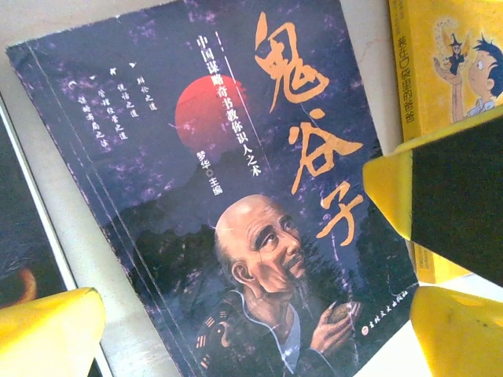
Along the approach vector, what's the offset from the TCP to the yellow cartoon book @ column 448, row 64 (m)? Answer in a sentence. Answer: Looking down the gripper's axis, the fingertips are behind the yellow cartoon book @ column 448, row 64 by 0.174m.
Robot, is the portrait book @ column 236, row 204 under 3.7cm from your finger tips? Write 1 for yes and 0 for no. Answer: 0
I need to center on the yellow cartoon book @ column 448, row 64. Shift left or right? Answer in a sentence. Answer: The yellow cartoon book @ column 448, row 64 lies to the gripper's right.
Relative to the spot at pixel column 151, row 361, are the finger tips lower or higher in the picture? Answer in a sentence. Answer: In the picture, the finger tips appear higher than the spot at pixel column 151, row 361.
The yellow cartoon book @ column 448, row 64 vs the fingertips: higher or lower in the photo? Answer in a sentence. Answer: The yellow cartoon book @ column 448, row 64 is higher in the photo.
